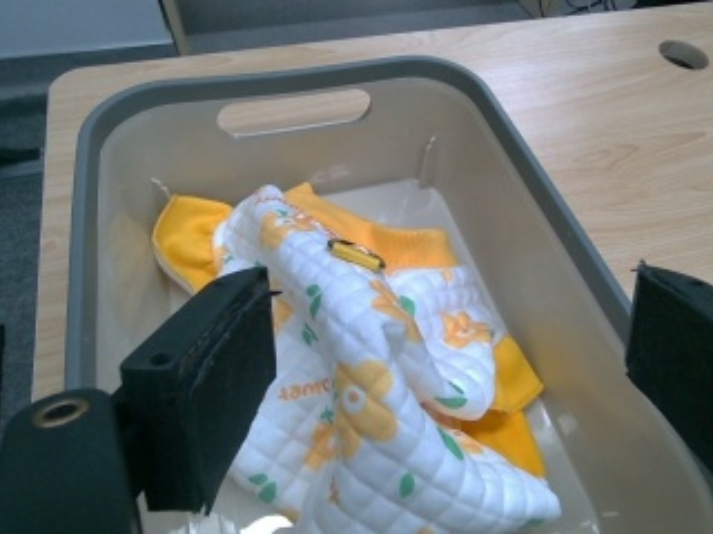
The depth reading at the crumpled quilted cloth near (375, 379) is 15cm.
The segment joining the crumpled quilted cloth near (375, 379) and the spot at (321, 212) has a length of 13cm.
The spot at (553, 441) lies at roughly 23cm from the camera.
